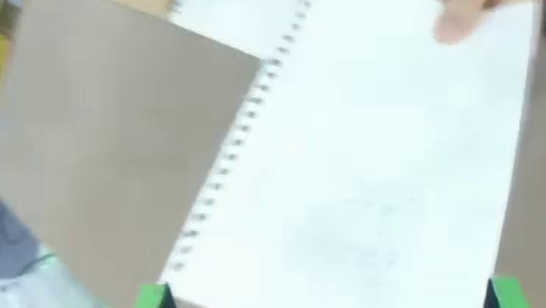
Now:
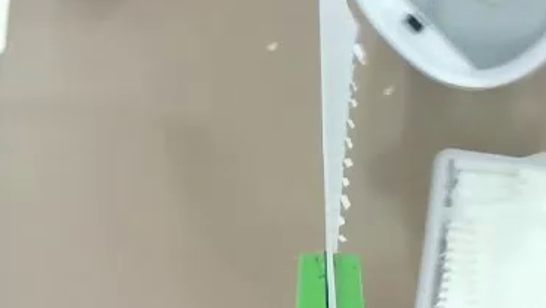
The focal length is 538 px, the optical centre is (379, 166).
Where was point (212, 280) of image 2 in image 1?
out of view
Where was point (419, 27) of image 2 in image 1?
out of view
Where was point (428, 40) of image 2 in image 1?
out of view
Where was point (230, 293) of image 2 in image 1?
out of view
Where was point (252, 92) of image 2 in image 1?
out of view
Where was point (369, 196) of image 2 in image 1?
out of view
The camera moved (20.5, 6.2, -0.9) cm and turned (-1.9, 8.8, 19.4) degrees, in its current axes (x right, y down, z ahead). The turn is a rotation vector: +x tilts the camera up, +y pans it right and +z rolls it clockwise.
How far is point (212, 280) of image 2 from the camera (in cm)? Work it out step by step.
Match in image 1: out of view, so can't triangulate
Depth: about 47.3 cm
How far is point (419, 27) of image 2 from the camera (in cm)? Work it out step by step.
Match in image 1: out of view, so can't triangulate
Depth: about 29.2 cm
